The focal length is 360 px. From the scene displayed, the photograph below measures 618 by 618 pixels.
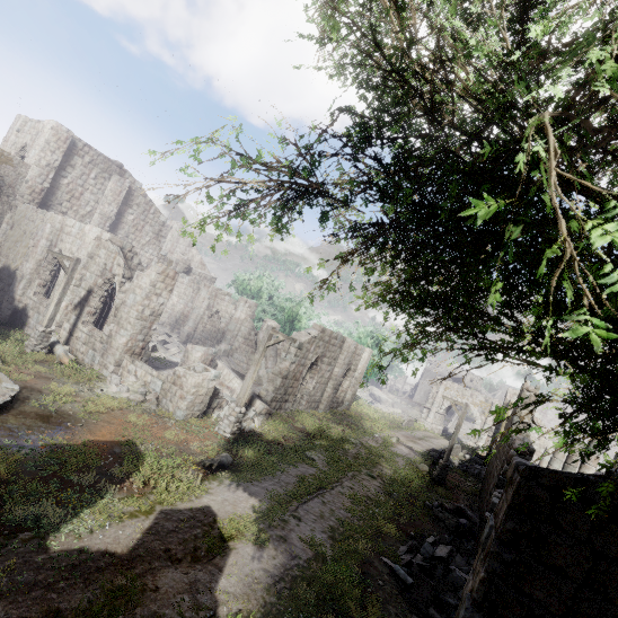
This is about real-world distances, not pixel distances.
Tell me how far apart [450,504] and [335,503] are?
27.9ft

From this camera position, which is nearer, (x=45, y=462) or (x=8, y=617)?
(x=8, y=617)

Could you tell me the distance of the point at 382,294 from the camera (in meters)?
4.85

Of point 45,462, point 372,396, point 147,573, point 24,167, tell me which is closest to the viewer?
point 147,573

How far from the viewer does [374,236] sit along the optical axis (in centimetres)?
384

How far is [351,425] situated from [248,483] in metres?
15.8

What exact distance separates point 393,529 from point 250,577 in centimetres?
635

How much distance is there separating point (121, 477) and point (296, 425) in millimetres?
12171

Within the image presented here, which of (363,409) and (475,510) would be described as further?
(363,409)

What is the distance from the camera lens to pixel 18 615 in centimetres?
491

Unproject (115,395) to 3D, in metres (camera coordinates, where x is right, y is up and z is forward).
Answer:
(-7.68, -3.44, 14.21)

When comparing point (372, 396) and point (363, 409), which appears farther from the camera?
point (372, 396)

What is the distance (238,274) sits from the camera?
1875 inches

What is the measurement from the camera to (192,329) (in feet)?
111

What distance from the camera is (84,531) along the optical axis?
6.79m

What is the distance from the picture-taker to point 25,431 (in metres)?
9.29

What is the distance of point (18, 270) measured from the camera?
856 inches

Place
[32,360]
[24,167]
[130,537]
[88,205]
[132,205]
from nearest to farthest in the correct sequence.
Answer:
[130,537], [32,360], [24,167], [88,205], [132,205]

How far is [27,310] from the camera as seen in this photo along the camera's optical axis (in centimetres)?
2087

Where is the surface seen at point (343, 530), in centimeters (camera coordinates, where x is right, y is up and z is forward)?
(101, -657, 1060)

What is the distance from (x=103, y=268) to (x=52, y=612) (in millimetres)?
16776

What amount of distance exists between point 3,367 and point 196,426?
715 cm

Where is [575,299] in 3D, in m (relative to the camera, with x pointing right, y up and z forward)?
(2.09, 0.07, 2.85)
